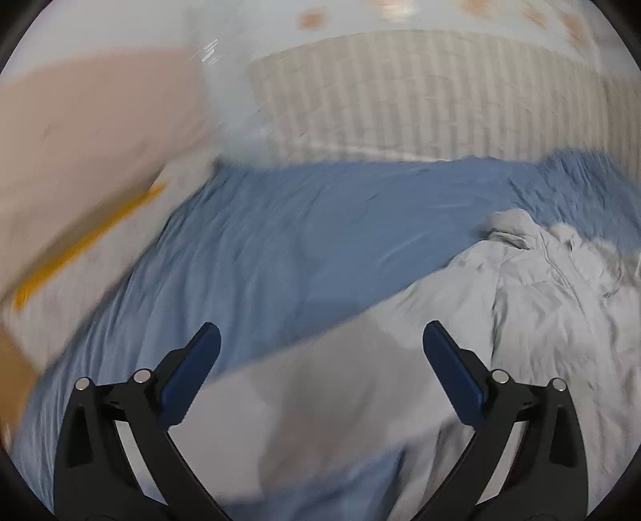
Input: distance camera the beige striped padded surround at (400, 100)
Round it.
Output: 80 centimeters
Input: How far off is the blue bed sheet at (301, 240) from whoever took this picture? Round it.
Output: 55 centimeters
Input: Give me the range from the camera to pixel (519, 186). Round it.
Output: 60 centimeters
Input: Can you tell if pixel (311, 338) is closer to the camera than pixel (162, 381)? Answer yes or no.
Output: no
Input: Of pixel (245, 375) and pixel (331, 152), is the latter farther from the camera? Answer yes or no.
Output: yes
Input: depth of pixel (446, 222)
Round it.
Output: 51 centimeters
